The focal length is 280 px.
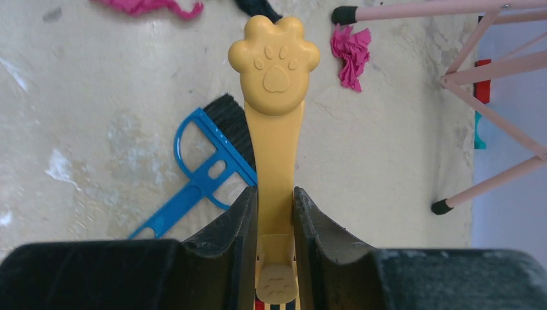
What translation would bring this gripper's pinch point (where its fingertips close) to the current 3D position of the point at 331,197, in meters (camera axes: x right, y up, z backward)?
(0.064, -0.020, -0.182)

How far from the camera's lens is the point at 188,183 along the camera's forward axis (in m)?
0.248

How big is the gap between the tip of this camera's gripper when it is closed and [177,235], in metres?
0.141

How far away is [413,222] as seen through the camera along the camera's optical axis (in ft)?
1.321

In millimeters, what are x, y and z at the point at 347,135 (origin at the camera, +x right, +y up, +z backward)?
(83, 28, -338)

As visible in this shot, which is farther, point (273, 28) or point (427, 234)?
point (427, 234)

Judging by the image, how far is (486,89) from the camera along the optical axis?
0.447m

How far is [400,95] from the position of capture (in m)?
0.378

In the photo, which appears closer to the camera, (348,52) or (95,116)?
(95,116)

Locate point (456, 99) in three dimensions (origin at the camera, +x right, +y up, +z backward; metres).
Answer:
(0.281, 0.094, -0.439)

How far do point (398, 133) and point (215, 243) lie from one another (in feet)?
1.173

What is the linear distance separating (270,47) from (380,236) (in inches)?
12.84

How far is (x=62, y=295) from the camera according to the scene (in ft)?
0.099

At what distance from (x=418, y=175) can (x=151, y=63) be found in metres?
0.368

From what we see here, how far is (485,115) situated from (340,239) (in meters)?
0.362

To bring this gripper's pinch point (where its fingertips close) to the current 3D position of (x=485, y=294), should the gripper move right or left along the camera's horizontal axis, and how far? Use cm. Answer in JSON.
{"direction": "right", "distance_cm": 2.5}

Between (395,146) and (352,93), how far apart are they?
0.101 meters

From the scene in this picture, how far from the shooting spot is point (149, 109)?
23.5cm

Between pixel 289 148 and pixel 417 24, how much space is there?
36.6 centimetres

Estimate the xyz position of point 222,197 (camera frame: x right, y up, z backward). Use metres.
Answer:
(-0.053, -0.037, -0.268)

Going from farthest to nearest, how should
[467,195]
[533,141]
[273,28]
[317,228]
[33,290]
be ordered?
[467,195]
[533,141]
[273,28]
[317,228]
[33,290]

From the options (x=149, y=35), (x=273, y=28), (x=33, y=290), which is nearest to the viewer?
(x=33, y=290)

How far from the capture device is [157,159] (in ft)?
0.787

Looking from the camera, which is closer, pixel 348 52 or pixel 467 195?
pixel 348 52

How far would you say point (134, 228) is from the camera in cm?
23.4

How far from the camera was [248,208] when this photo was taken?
109mm

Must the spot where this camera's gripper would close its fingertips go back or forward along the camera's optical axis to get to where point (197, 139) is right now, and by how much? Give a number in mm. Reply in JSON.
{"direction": "forward", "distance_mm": 106}
